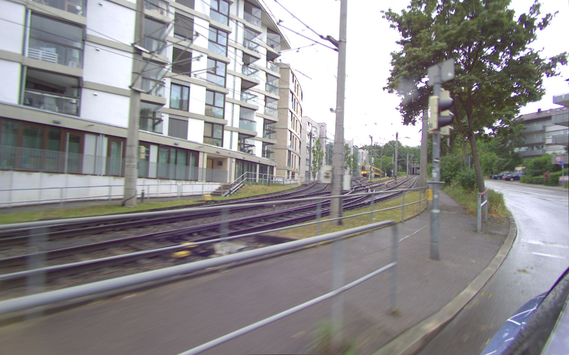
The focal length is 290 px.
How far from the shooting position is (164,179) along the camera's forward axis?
2009cm

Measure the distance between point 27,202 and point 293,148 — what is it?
35.5m

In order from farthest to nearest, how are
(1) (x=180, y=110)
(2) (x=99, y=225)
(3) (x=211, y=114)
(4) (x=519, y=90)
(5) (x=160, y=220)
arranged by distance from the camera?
(3) (x=211, y=114), (1) (x=180, y=110), (4) (x=519, y=90), (5) (x=160, y=220), (2) (x=99, y=225)

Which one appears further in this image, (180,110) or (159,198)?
(180,110)

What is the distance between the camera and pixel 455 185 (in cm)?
2155

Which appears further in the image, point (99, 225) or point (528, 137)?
point (528, 137)

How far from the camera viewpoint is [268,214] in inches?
436

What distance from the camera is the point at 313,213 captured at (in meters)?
10.9

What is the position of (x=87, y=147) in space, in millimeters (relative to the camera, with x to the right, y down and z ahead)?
(-11055, -1481, 16868)

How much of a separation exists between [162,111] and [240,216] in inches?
640

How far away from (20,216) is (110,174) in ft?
19.4

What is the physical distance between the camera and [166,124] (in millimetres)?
23847

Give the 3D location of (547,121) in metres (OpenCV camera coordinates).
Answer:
(63.29, -12.00, 69.89)

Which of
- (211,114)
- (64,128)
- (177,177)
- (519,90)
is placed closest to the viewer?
(519,90)

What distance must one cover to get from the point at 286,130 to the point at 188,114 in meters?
19.7

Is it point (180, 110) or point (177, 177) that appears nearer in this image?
point (177, 177)

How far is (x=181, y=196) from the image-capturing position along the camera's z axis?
19.7 m

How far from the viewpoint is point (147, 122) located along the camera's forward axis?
2304cm

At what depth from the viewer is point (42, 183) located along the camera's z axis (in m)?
13.1

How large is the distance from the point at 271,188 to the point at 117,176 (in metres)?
11.4

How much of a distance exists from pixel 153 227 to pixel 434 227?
8156 mm

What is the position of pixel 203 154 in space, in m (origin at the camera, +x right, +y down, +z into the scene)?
(-6.49, -1.62, 24.78)

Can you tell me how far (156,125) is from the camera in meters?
23.3
